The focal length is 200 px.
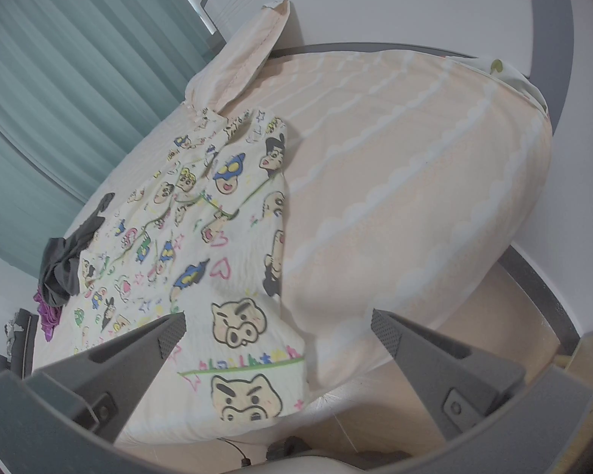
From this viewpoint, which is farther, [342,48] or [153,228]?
[342,48]

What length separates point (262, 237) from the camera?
185mm

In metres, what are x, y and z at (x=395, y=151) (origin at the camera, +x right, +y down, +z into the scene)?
(0.109, -0.089, 0.189)

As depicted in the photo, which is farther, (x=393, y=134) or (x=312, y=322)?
(x=393, y=134)

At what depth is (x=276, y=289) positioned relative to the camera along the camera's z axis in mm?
165

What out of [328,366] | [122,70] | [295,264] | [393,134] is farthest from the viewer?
[122,70]

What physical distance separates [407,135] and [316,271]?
0.18m

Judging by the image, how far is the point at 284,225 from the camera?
0.20m

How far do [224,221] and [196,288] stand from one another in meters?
0.09

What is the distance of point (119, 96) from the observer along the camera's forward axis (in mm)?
833

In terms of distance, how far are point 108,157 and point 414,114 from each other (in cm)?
188.6

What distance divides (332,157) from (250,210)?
0.369 ft

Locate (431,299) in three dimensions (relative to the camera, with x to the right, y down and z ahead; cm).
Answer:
(10.0, 4.7, 12.9)

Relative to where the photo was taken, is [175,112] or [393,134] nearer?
[393,134]

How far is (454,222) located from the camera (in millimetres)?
137

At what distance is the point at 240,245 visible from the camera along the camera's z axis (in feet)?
0.61

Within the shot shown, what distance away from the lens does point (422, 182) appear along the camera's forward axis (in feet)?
0.53

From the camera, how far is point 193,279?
0.18 meters

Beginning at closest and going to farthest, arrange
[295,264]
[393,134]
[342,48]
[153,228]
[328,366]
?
[328,366]
[295,264]
[393,134]
[153,228]
[342,48]

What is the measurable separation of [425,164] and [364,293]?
13.8 centimetres

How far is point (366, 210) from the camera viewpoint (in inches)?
6.81

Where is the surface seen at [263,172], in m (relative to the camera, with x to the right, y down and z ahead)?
(-0.039, -0.078, 0.225)

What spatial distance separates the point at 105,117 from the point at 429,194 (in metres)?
1.85
